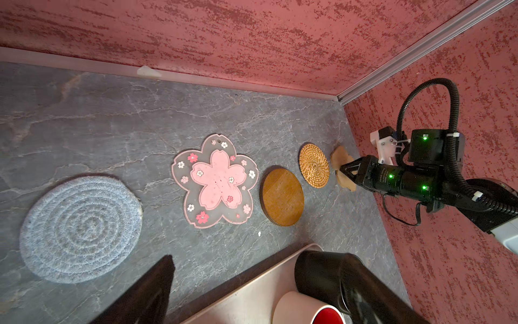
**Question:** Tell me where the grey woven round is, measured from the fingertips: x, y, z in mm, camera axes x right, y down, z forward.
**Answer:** (-199, 26, 109)

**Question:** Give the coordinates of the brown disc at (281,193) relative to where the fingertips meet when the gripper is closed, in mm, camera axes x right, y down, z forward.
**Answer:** (50, 13, 273)

